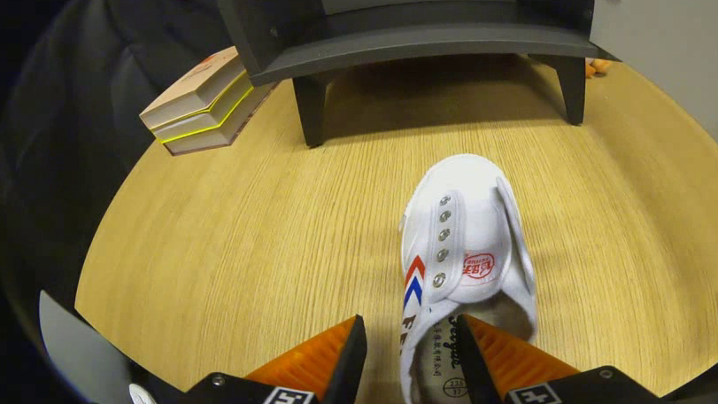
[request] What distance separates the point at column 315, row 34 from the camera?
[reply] roughly 302 millimetres
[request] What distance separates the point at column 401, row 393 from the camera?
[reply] roughly 150 millimetres
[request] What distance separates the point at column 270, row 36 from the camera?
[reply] roughly 247 millimetres
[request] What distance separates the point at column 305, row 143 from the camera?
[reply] roughly 326 millimetres
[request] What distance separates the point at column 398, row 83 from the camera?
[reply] roughly 392 millimetres
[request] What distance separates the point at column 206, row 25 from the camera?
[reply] roughly 564 millimetres
